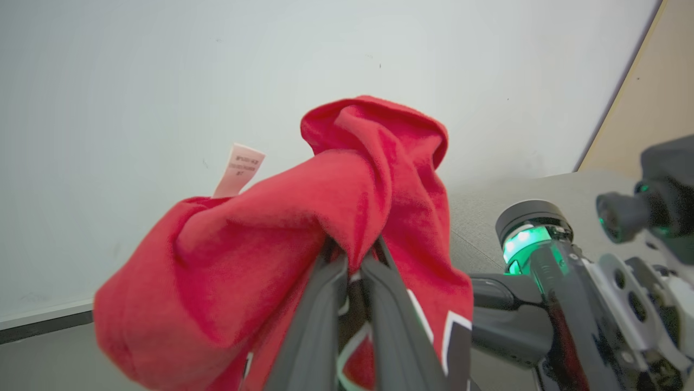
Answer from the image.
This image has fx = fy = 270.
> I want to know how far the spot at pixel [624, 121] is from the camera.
Approximately 1091 millimetres
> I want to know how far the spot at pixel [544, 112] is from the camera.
Approximately 1087 millimetres
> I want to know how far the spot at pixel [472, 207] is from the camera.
Approximately 624 millimetres
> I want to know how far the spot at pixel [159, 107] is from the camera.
Approximately 484 millimetres
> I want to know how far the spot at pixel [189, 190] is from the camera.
Approximately 578 millimetres
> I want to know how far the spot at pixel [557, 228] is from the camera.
Approximately 158 millimetres
